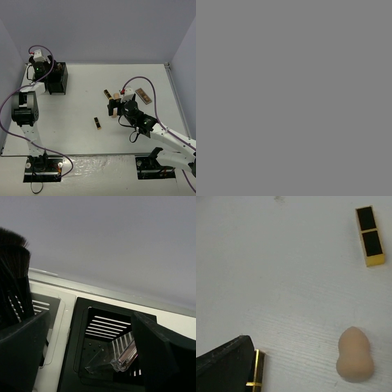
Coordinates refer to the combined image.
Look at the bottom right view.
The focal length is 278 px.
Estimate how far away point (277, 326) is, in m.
0.332
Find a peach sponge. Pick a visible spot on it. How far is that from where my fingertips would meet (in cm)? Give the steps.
Where the fingertips would meet: at (333, 342), depth ~ 14.9 cm
Peach sponge: at (355, 355), depth ~ 27.7 cm
Ahead = object depth - fingertip depth = 27.7 - 14.9 = 12.8 cm
Right of the fingertips ~ 2.2 cm
Down from the fingertips ~ 3.1 cm
Straight-line distance = sqrt(ahead**2 + right**2 + down**2) = sqrt(12.8**2 + 2.2**2 + 3.1**2) = 13.4 cm
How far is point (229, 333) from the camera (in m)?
0.337
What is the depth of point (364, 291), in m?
0.333
